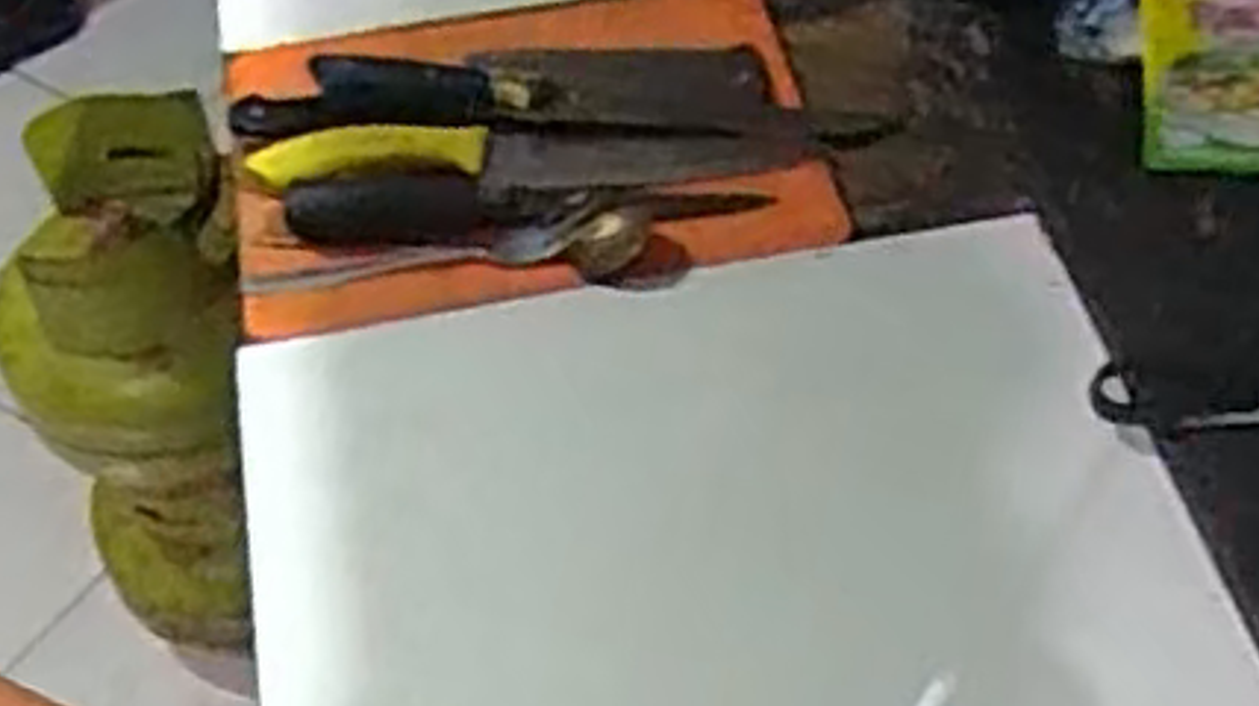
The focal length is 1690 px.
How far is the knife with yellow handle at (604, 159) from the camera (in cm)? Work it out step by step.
Edge pixels: (242, 155), (888, 134)
Actual span ≈ 33.7 cm
Span in the image = √((888 - 242)² + (155 - 134)²) = 646 px
Distance from the camera = focal length × actual span / span in the image = 1690 × 33.7 / 646 = 88.2 cm
